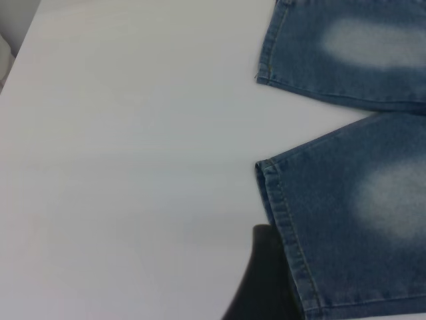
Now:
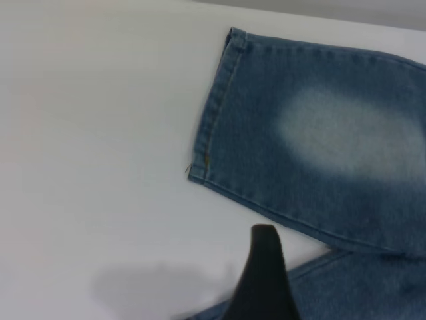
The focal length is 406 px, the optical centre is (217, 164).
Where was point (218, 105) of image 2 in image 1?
[274, 37]
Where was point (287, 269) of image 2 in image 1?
[340, 127]
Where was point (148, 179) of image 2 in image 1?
[228, 83]
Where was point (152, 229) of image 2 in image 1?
[234, 111]
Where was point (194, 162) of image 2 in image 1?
[260, 68]
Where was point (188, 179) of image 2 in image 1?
[256, 81]
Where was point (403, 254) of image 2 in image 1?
out of view
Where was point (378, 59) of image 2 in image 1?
out of view
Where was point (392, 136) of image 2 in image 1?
[413, 41]
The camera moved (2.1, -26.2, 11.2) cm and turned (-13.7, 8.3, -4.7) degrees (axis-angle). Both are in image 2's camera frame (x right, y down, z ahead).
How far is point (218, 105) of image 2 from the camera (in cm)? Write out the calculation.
Same point in image 1: (274, 37)
Lens distortion: small
Corrected for the turn = (274, 37) rotated by (13.7, -8.3, 4.7) degrees = (233, -75)
Shift in y = -75 - 105 = -180 px
Pixels from centre = -75 - 164 = -239 px
Depth = (focal length * move down - pixels from centre * move ahead) / shift = (406 * (-26.2) - (-239) * 11.2) / (-180) = (-10637.2 - (-2676.8)) / (-180) = -7960.4 / (-180) = 44.2 cm
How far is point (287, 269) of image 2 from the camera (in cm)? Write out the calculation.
Same point in image 1: (340, 127)
Lens distortion: small
Corrected for the turn = (340, 127) rotated by (13.7, -8.3, 4.7) degrees = (289, 36)
Shift in y = 36 - 269 = -233 px
Pixels from centre = 36 - 164 = -128 px
Depth = (focal length * move down - pixels from centre * move ahead) / shift = (406 * (-26.2) - (-128) * 11.2) / (-233) = (-10637.2 - (-1433.6)) / (-233) = -9203.6 / (-233) = 39.5 cm
